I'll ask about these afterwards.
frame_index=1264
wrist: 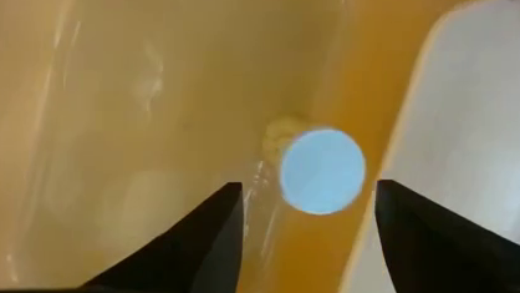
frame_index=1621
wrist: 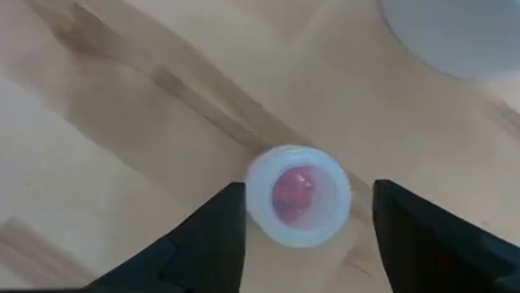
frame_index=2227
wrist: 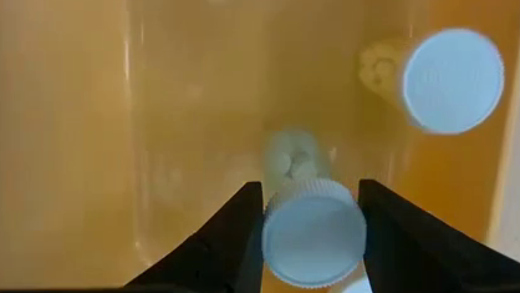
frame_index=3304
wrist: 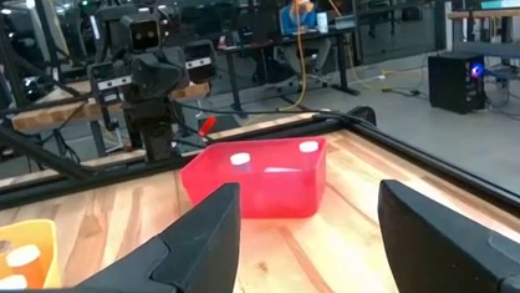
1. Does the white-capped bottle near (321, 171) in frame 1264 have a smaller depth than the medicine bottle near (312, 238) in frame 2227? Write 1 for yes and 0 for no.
0
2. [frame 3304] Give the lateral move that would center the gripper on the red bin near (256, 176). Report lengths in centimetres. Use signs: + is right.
-4
